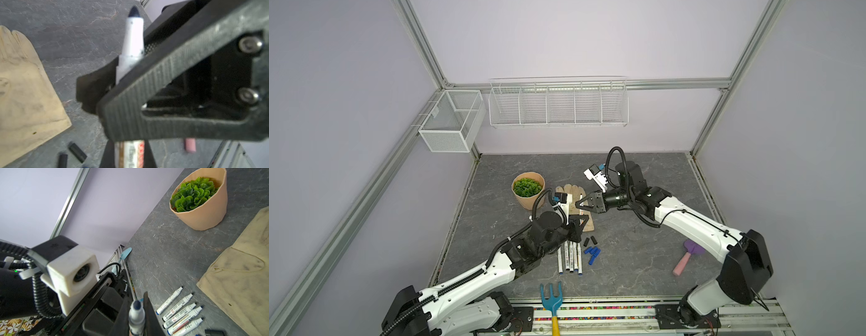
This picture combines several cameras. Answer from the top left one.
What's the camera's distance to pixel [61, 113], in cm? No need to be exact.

approximately 28 centimetres

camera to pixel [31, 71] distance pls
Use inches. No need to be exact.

approximately 11 inches

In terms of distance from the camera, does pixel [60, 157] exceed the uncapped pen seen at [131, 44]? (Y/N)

Y

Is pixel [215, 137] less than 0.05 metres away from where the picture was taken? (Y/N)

N

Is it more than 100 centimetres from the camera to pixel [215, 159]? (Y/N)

N

